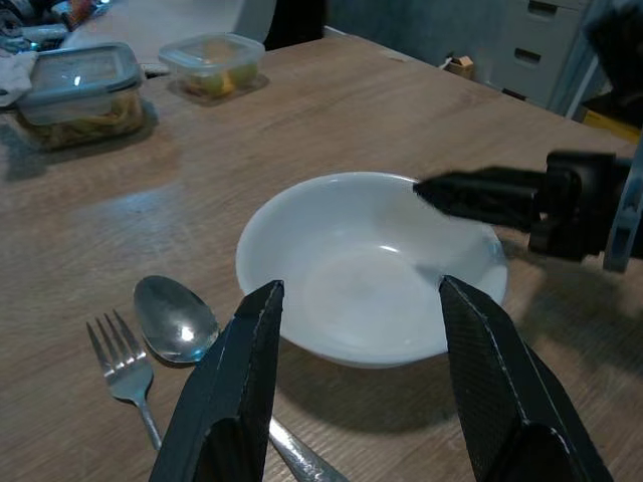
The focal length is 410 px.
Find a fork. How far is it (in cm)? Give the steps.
Position in the image: (128, 374)
Edge pixels: (109, 390), (152, 373)
Apparent size = √((152 − 109)² + (390 − 373)²) = 46 px
Actual size ≈ 2.3 cm
Distance from the camera = focal length × actual size / apparent size = 410 × 2.3 / 46 = 20.5 cm
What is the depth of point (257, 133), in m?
0.439
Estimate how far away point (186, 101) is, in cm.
50.3
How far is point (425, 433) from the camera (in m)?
0.197
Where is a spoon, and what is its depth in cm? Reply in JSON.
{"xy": [179, 325], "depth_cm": 22.9}
